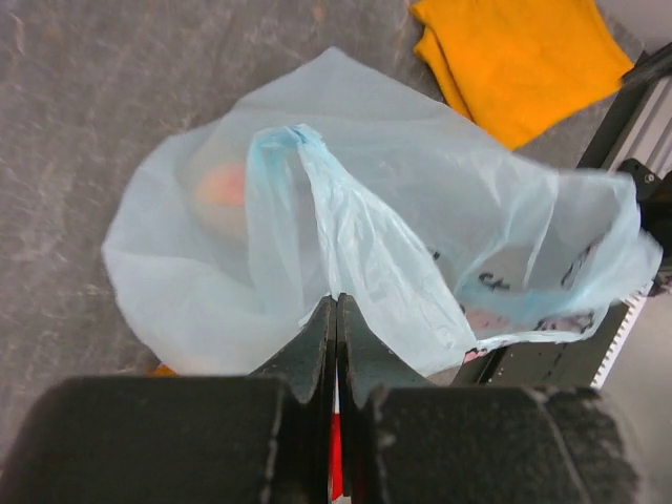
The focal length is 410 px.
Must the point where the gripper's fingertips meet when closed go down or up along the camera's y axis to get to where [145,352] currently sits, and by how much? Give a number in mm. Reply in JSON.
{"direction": "down", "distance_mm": 80}

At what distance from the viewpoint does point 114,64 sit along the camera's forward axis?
16.91 inches

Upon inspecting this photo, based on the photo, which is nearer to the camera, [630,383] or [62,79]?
[62,79]

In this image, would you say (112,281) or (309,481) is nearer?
(309,481)

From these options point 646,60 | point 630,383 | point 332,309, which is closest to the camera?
point 332,309

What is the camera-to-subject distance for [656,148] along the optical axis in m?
0.542

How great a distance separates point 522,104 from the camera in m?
0.498

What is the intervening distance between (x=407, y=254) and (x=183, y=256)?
305 millimetres

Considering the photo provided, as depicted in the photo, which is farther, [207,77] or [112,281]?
[207,77]

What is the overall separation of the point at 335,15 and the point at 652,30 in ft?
1.477

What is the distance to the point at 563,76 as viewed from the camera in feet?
1.683

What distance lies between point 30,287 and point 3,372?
8.2 cm

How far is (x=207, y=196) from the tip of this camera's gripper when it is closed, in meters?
0.311

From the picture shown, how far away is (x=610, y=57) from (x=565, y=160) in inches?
5.84

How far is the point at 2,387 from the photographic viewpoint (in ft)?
1.251

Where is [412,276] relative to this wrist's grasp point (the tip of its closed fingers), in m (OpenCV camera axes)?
(0.030, -0.009, 0.019)

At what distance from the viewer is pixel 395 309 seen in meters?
0.168

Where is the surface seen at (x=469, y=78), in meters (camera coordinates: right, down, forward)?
(0.152, -0.209, 0.487)

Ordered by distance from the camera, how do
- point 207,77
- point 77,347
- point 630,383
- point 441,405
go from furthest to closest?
point 630,383 > point 207,77 > point 77,347 > point 441,405

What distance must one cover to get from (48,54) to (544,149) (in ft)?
1.865

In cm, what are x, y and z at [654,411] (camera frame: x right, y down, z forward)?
(38.5, 19.4, 50.1)

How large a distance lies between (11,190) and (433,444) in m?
0.502

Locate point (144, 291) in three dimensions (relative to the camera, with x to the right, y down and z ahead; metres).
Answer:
(-0.193, 0.037, 0.399)

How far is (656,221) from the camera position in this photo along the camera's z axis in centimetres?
42.0

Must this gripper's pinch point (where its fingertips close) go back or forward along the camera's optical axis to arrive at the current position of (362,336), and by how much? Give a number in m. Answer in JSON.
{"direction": "back", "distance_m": 0.044}

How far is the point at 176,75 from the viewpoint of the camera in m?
0.440

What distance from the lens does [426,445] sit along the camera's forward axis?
0.031 m
